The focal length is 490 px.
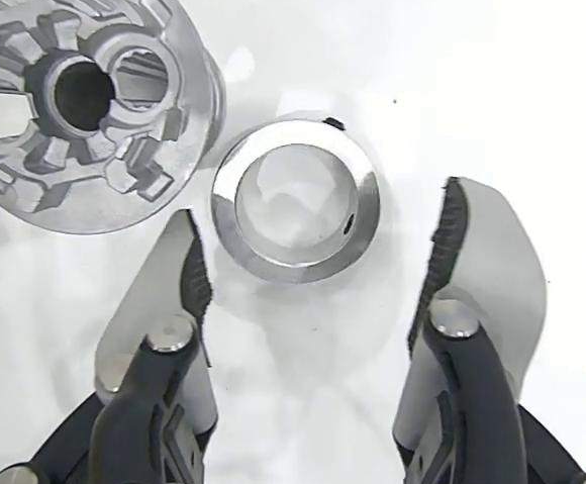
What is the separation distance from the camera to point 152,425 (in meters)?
0.076

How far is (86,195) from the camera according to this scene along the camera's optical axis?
0.311 feet

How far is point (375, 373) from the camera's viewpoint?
16.8 centimetres

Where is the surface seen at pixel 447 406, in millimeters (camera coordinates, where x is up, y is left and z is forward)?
(-26, -24, 76)

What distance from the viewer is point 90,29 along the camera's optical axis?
0.088 metres

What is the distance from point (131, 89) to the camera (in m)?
0.091

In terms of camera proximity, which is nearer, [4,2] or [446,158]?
[4,2]

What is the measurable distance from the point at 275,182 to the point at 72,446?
91 millimetres

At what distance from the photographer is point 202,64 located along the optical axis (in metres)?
0.091

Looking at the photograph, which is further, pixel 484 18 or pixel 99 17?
pixel 484 18

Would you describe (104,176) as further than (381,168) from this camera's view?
No

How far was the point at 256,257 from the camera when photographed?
0.492 feet

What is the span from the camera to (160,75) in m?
0.091

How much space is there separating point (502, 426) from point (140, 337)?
6.4 cm

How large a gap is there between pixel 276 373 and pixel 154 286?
0.257ft

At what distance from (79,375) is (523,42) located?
18.2 cm

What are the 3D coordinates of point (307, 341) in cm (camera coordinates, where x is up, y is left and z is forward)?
(-3.4, -0.3, 16.6)

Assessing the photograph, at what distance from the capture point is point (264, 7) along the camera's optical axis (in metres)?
0.139

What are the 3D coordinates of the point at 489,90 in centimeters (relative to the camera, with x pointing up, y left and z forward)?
(4.7, -5.9, 14.1)

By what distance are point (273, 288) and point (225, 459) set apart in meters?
0.067

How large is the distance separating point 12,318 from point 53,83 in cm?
10.6
